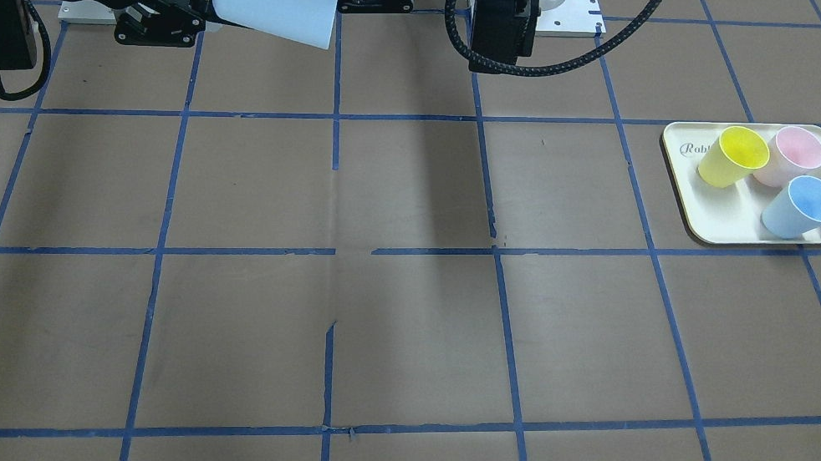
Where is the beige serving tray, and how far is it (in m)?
(735, 212), 0.909 m
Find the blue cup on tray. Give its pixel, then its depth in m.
(807, 203), 0.872 m
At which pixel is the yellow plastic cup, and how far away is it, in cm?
(736, 152), 91.9 cm
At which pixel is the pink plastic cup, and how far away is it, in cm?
(793, 151), 91.8 cm
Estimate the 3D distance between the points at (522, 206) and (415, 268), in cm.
19.9
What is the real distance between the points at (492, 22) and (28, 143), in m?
0.84
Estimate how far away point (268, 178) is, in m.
0.91
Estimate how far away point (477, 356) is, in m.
0.79
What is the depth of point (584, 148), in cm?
96.1
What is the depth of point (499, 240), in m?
0.87
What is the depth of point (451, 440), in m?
0.73
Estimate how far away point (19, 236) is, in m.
0.84
